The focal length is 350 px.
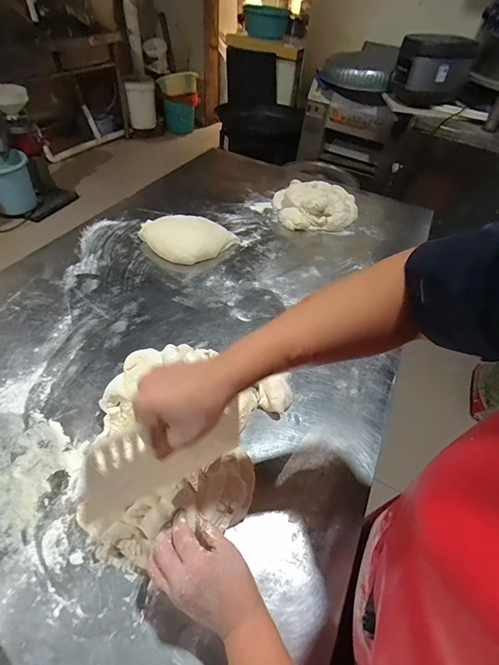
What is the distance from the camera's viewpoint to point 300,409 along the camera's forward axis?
1.781 feet

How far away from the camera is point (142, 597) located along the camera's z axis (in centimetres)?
36.8

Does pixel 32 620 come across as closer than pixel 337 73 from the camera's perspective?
Yes

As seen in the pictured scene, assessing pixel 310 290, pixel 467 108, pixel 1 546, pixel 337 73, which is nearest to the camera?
pixel 1 546

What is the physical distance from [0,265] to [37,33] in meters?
1.057

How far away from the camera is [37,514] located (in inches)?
16.06

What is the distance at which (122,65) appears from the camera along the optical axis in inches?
70.10

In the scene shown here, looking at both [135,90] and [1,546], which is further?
[135,90]

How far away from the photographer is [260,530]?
1.385 feet

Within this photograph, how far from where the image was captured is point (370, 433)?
20.60 inches

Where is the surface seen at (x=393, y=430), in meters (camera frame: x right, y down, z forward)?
(0.276, 0.189, 0.662)

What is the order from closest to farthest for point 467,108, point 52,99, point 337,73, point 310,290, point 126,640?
point 126,640 → point 310,290 → point 467,108 → point 337,73 → point 52,99

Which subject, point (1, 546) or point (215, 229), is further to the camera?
point (215, 229)

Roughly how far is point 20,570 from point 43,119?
217.3 centimetres

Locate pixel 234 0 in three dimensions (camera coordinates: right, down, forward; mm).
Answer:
(-74, -1652, 1718)

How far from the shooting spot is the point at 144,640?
1.131 feet

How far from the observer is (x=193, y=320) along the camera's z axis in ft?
2.121

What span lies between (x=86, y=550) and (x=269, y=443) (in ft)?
0.830

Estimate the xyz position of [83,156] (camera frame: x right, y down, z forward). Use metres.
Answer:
(-0.974, -1.034, 2.031)

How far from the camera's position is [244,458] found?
0.455m

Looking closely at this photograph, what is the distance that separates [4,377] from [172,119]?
2.200 meters

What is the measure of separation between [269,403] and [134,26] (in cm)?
207.9

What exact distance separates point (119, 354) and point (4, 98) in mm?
1500
